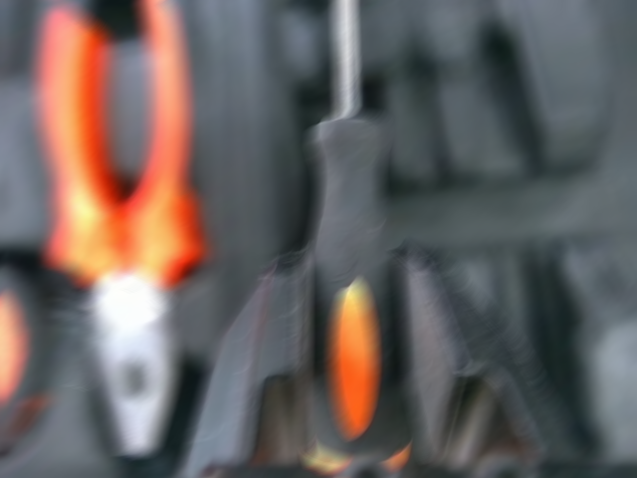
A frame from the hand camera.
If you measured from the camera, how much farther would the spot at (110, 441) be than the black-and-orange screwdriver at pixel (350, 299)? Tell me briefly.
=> Depth difference is 0.028 meters.
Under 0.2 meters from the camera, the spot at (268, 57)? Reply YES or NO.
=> YES
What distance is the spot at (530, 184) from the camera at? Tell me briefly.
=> 0.106 meters from the camera.
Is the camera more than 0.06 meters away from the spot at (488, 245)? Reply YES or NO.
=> YES
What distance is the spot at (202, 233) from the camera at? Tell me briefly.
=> 0.108 meters or so.
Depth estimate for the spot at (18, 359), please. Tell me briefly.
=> I'd say 0.114 meters.
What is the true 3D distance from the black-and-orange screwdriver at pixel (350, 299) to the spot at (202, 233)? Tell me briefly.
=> Just about 0.051 meters.
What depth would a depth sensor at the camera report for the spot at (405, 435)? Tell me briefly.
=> Approximately 0.079 meters.
